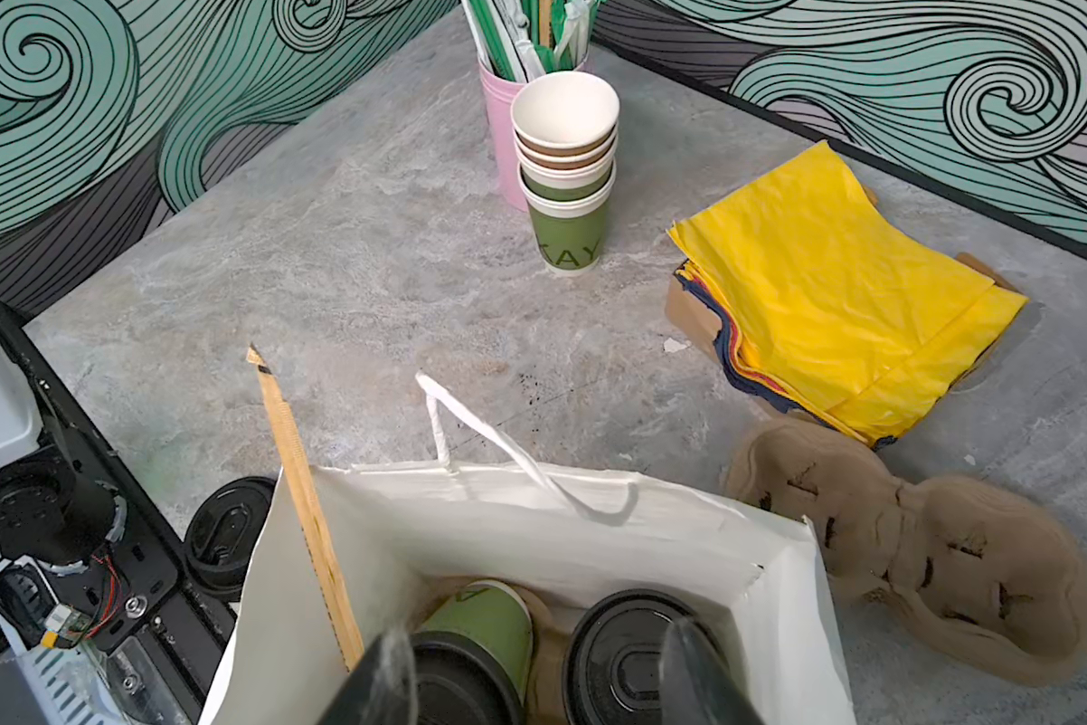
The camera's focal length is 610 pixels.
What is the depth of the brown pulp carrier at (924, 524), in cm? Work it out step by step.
True size ≈ 9.8 cm
Edge pixels: (889, 608), (947, 474)
Size in the image = √((947 - 889)² + (608 - 474)²) = 146 px
Depth = focal length × true size / size in the image = 610 × 9.8 / 146 = 40.9 cm
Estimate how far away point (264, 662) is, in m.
0.24
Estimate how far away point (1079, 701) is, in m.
0.41
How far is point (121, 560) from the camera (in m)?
0.49
